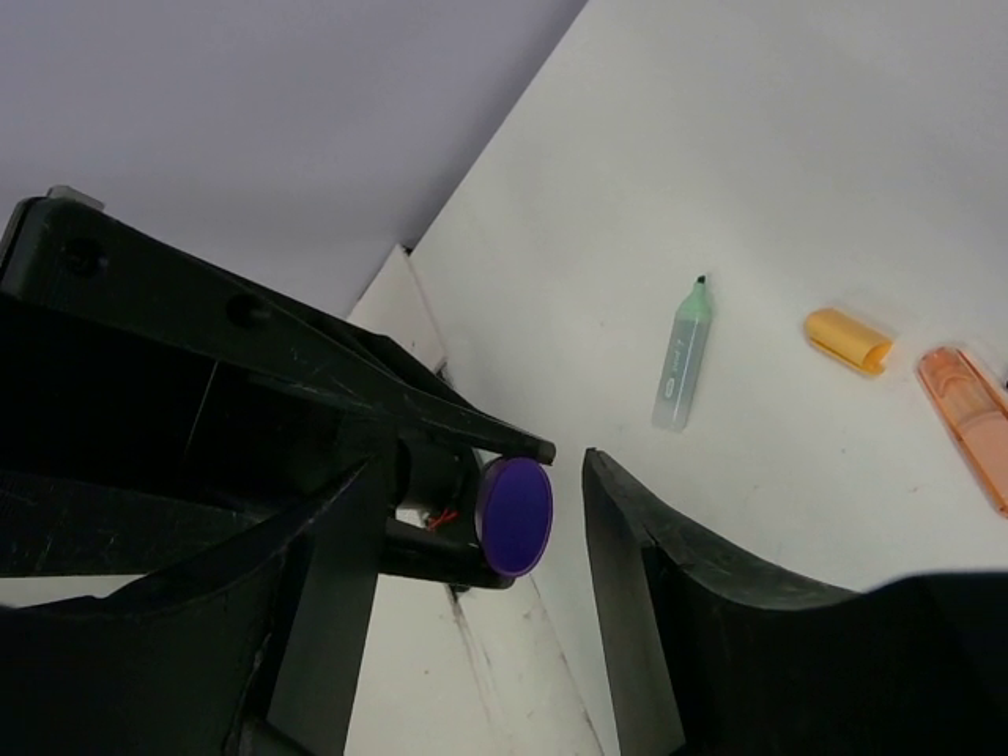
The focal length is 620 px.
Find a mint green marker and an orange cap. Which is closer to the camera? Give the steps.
Mint green marker: at (682, 359), depth ≈ 39.9 cm
Orange cap: at (848, 339), depth ≈ 31.8 cm
Depths: 31.8 < 39.9
Answer: orange cap
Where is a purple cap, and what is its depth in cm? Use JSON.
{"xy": [517, 515], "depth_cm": 15.8}
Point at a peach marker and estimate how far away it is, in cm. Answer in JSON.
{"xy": [963, 402], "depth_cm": 28.3}
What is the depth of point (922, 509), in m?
0.297
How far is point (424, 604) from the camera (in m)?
0.582
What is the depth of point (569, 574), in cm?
45.4
